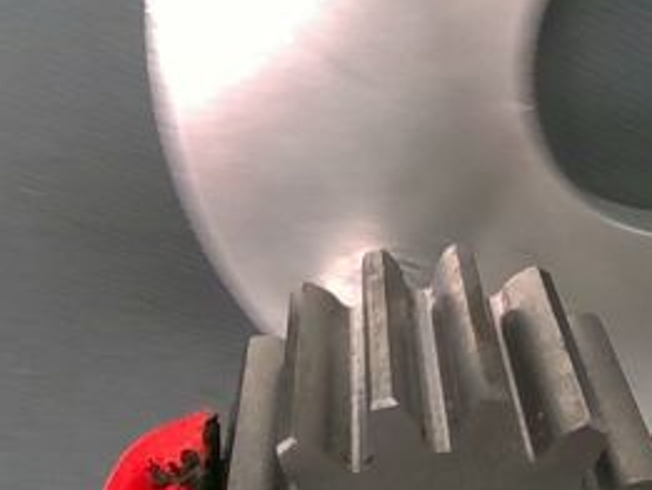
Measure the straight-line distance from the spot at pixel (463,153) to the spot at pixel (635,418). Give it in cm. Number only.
4.7
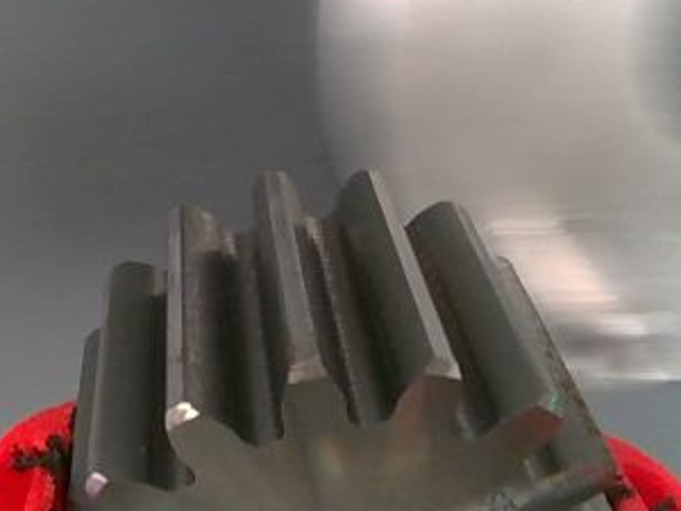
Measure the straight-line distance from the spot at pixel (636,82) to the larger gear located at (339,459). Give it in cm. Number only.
8.4
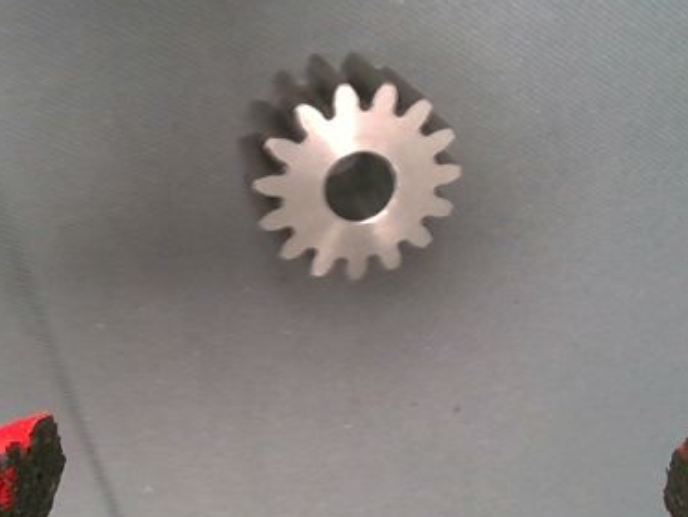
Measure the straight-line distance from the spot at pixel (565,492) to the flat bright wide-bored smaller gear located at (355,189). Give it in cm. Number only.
15.1
